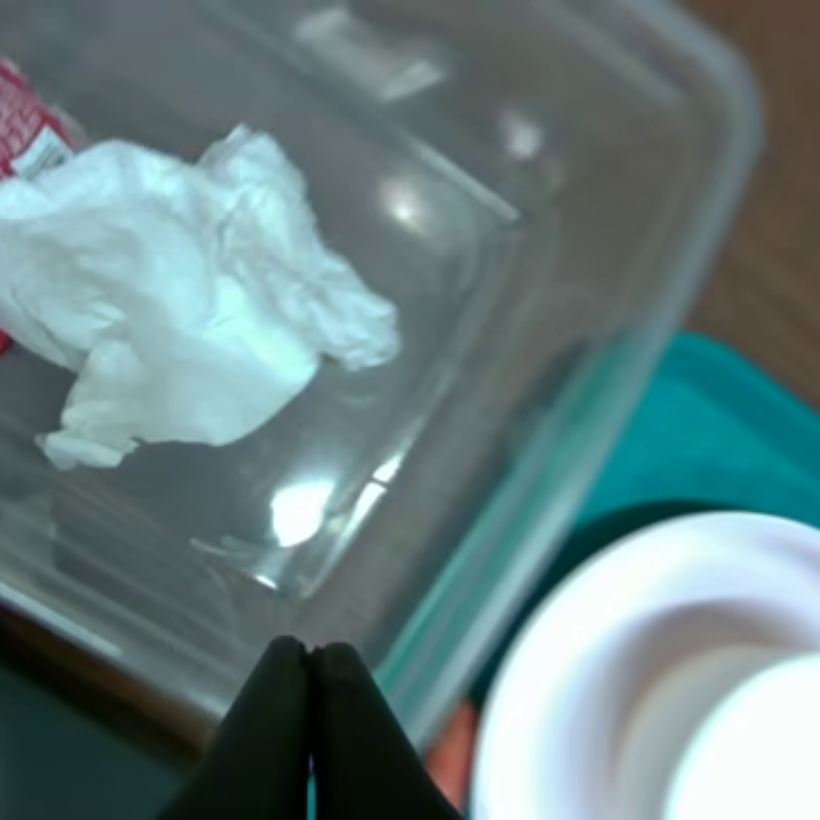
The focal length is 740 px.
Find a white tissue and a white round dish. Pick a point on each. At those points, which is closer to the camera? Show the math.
White tissue: at (162, 276), depth ≈ 19.9 cm
White round dish: at (714, 581), depth ≈ 26.5 cm
Comparison: 19.9 < 26.5
Closer: white tissue
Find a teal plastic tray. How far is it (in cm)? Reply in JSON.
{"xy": [730, 447], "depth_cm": 27.6}
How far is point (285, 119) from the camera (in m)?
0.255
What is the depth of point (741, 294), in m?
0.282
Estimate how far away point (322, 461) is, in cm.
25.3
